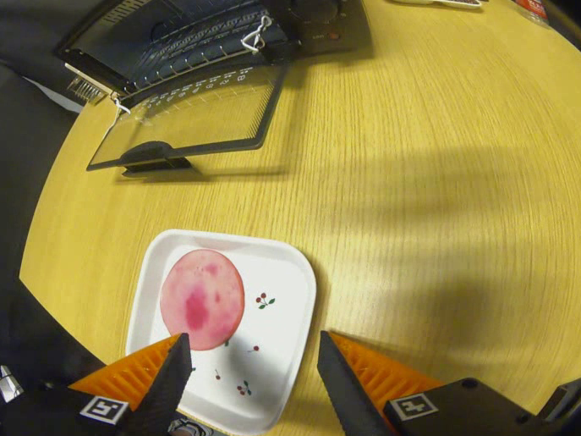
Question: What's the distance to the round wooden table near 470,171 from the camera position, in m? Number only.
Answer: 0.145

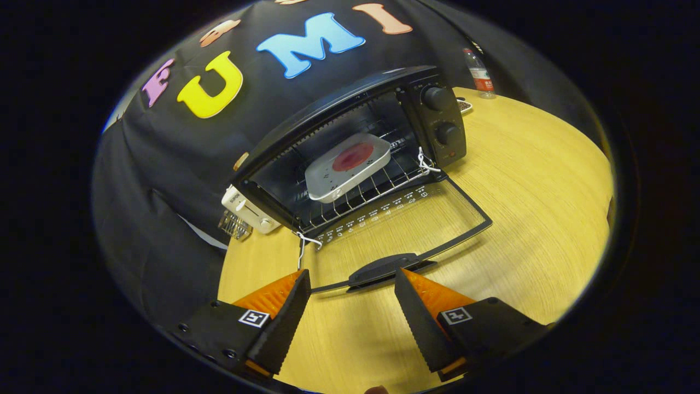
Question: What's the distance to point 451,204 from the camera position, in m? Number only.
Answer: 0.218

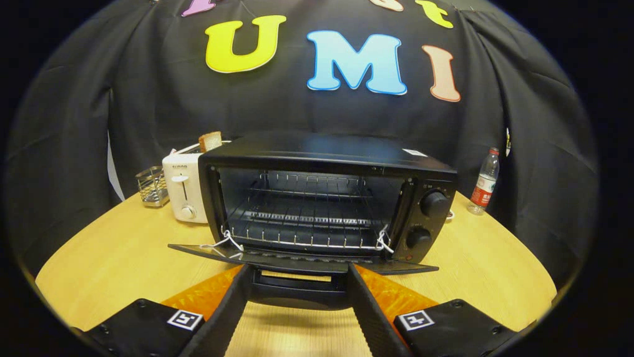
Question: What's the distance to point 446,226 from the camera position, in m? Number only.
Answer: 0.384

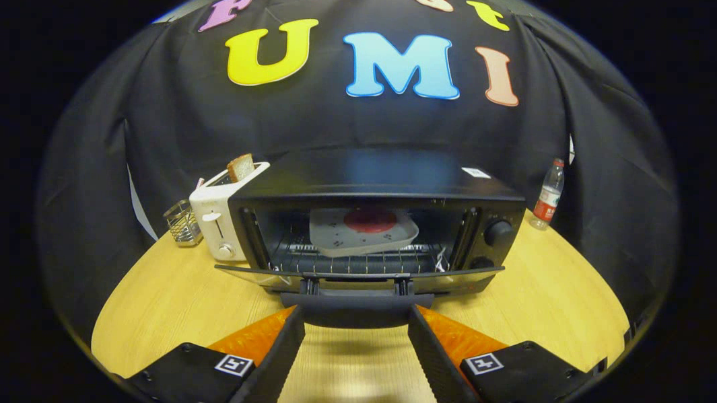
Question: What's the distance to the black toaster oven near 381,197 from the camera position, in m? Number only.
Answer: 0.188

